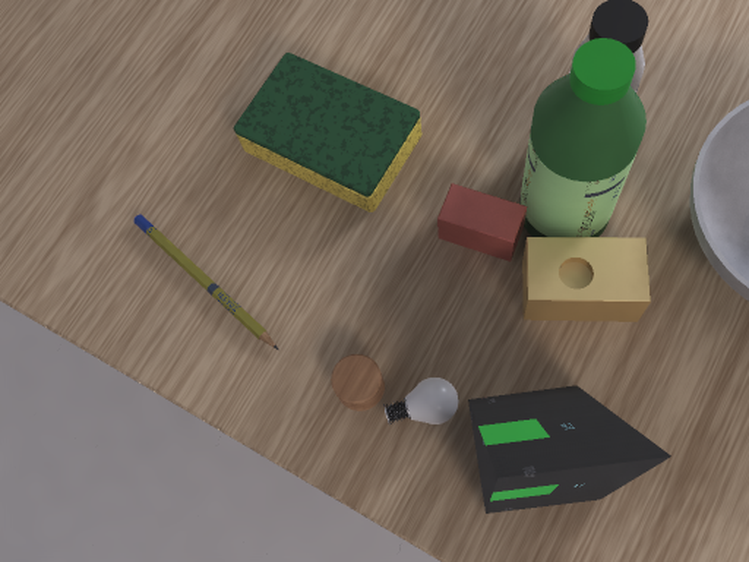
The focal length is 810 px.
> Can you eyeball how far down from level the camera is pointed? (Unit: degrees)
69°
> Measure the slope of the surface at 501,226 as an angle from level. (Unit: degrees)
0°
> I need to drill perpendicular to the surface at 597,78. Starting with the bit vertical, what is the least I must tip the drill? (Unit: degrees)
0°
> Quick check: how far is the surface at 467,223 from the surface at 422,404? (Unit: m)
0.118 meters
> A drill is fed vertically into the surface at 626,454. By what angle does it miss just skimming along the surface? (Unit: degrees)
23°
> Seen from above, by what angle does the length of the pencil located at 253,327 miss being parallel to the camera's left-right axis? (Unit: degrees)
43°
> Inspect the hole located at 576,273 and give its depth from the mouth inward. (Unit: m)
0.008 meters
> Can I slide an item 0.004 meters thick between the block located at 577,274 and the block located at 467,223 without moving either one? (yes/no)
yes
